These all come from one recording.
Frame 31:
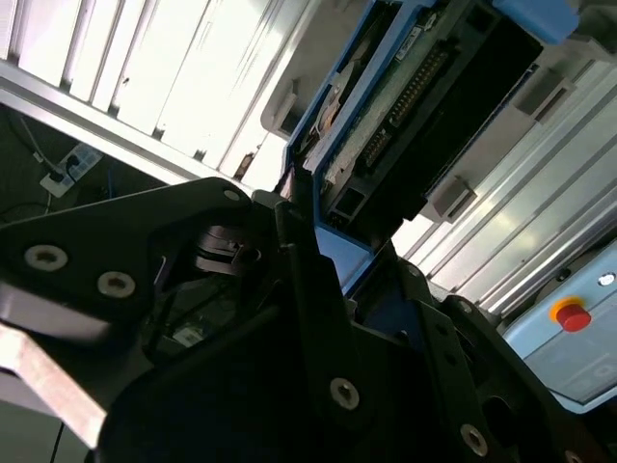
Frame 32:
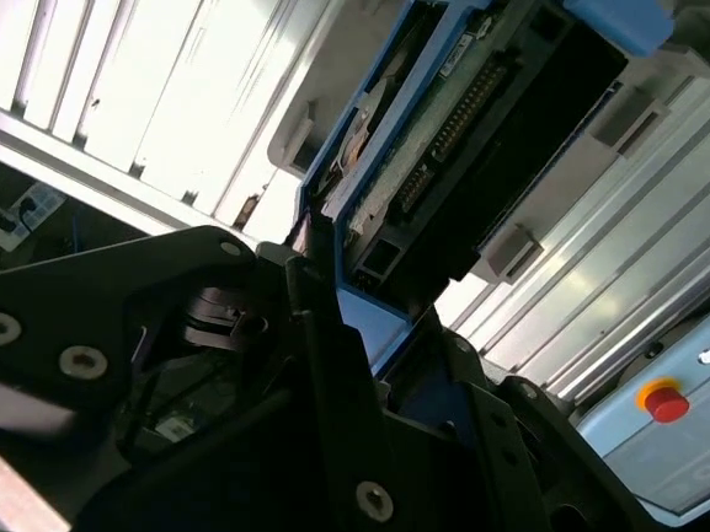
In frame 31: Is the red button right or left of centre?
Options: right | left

right

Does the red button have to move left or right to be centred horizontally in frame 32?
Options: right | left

left

